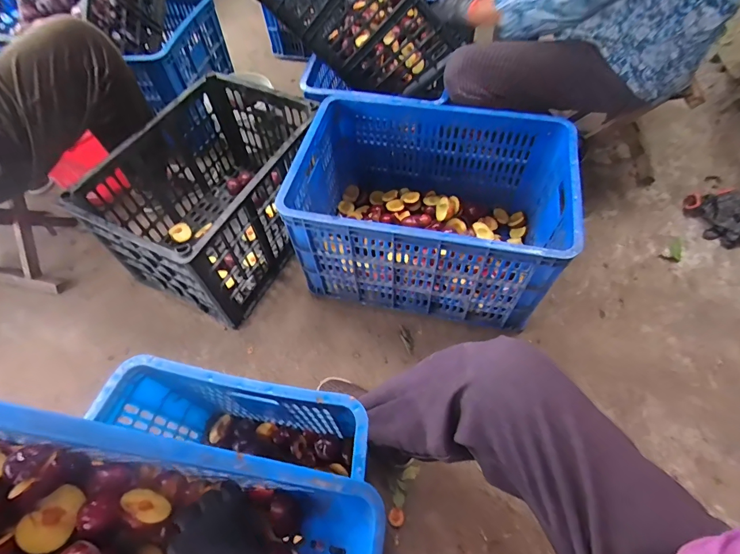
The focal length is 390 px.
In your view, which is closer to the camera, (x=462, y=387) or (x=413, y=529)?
(x=462, y=387)

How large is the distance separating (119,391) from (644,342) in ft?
3.264

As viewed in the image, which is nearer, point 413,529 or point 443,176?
point 413,529

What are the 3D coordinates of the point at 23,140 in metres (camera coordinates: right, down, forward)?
(-0.669, -0.264, 0.757)

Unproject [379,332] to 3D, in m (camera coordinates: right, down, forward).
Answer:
(0.022, 0.131, 0.928)

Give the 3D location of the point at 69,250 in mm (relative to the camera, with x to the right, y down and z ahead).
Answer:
(-806, -70, 1054)

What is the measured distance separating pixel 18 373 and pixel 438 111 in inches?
43.47

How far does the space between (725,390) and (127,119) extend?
143.3cm

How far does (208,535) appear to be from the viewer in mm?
414

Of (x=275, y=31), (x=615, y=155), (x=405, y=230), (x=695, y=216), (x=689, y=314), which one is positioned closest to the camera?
(x=405, y=230)

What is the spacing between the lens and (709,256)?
93.2 cm

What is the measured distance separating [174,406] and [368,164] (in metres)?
0.711

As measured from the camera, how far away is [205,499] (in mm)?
446

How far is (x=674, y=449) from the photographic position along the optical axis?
2.503 feet

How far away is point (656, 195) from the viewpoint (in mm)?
1055

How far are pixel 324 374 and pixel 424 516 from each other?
0.338m

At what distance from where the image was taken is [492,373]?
1.294 feet

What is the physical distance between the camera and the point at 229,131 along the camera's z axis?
1.109 meters

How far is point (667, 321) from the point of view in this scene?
88.8cm

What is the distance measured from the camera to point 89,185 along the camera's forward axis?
0.802m

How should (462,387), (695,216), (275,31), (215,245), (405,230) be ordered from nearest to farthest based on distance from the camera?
1. (462,387)
2. (405,230)
3. (215,245)
4. (695,216)
5. (275,31)

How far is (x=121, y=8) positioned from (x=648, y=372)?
1592 mm

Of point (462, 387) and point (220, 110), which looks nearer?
point (462, 387)
